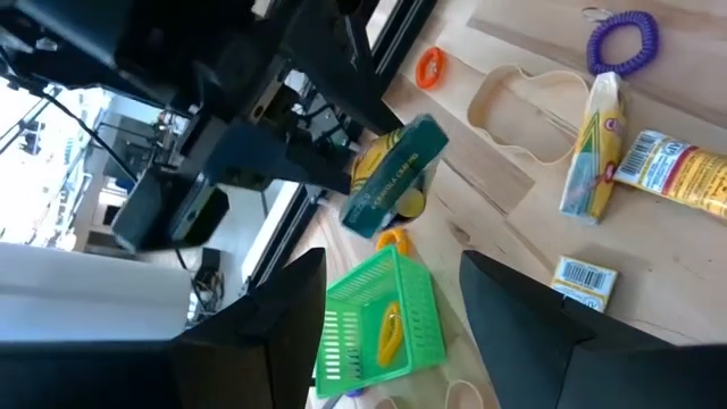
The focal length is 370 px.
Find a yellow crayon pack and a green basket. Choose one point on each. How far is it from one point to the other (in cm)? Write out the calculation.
Yellow crayon pack: at (596, 153), depth ≈ 23.3 cm
Green basket: at (382, 290), depth ≈ 41.5 cm
Offset across the image ≈ 18.2 cm
Depth offset = 41.5 - 23.3 = 18.2 cm
Distance = √(offset across the image² + depth offset²) = √(18.2² + 18.2²) = 25.7 cm
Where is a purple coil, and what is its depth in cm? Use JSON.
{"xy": [640, 18], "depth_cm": 25.7}
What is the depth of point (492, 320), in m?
0.085
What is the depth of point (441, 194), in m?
0.396
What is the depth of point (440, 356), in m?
0.321
